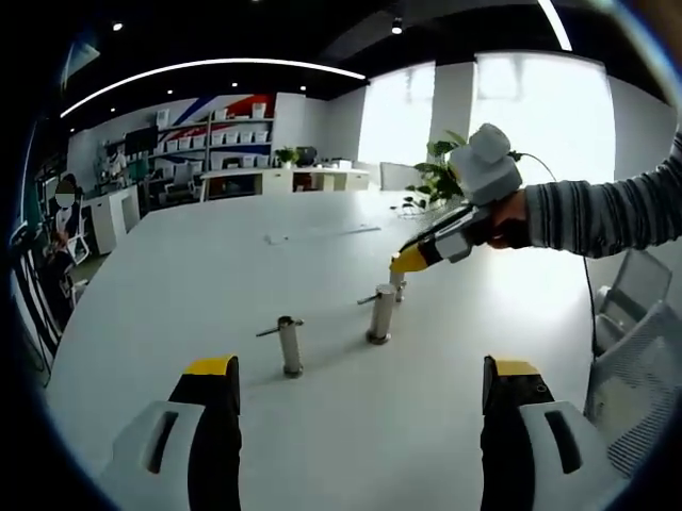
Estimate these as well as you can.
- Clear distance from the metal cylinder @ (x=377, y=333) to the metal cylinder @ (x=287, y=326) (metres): 0.081 m
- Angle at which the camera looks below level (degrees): 25°
